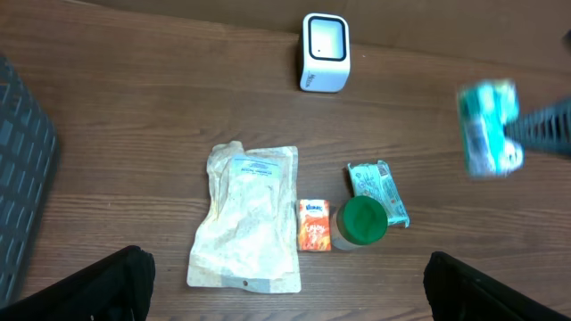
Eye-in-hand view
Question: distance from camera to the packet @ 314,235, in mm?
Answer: ~431mm

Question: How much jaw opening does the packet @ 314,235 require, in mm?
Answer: ~46mm

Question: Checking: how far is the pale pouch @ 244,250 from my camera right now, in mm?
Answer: ~406mm

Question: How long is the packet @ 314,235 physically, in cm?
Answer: ~7.5cm

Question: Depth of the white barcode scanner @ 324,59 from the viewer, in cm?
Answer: ~52.2cm

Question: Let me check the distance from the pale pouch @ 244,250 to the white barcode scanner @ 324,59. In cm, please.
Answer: ~35.3cm

